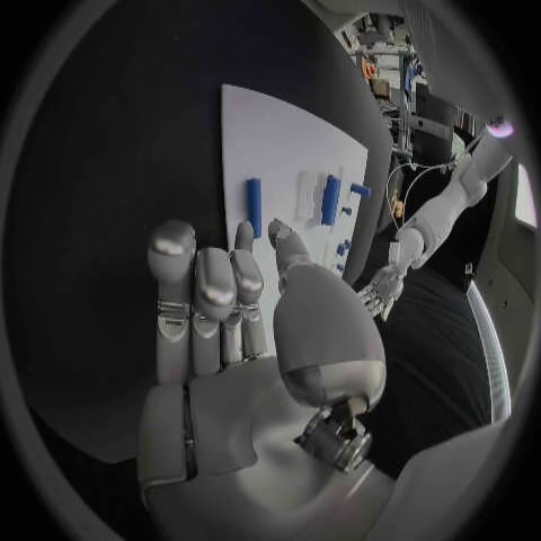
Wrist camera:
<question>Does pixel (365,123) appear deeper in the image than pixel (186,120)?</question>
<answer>Yes.</answer>
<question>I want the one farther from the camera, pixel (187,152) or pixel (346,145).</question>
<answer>Pixel (346,145).</answer>
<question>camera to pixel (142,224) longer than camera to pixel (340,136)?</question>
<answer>No.</answer>
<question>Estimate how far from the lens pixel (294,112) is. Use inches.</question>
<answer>6 inches.</answer>
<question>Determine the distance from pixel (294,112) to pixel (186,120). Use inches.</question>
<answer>5 inches.</answer>
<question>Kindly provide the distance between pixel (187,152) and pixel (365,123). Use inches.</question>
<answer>16 inches.</answer>
